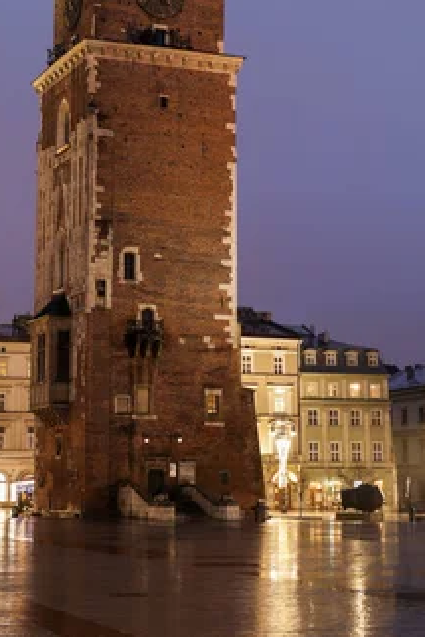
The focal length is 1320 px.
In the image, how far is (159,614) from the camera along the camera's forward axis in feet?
60.1

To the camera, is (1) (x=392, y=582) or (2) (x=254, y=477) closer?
(1) (x=392, y=582)

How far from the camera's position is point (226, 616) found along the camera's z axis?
18.0 m

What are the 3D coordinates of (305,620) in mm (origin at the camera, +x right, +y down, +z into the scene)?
(1201, 3890, 17332)

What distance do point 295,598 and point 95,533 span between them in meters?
27.2

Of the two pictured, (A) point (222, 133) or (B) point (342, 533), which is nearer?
(B) point (342, 533)

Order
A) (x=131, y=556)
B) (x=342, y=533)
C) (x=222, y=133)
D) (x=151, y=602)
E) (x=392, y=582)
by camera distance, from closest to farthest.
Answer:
1. (x=151, y=602)
2. (x=392, y=582)
3. (x=131, y=556)
4. (x=342, y=533)
5. (x=222, y=133)

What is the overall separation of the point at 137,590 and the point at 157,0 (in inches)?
1929

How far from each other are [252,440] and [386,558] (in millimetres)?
34514

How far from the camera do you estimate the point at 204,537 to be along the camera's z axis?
44523mm

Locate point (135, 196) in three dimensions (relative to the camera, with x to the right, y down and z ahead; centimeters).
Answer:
(-377, -595, 6460)

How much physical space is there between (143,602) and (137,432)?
43.3m

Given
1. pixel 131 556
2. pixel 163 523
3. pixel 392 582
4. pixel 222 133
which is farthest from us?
pixel 222 133

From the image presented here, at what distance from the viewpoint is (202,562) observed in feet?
99.1

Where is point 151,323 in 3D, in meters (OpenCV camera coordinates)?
(-2.95, 0.23, 63.93)

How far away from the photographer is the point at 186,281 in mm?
65487

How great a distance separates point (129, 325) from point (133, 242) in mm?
4098

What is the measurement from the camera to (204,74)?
220 feet

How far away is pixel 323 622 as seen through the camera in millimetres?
17064

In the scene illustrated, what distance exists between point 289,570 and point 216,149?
4190cm

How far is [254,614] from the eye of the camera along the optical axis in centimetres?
1823

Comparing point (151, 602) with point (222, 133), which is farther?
point (222, 133)

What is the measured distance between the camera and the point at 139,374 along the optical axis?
6379 cm
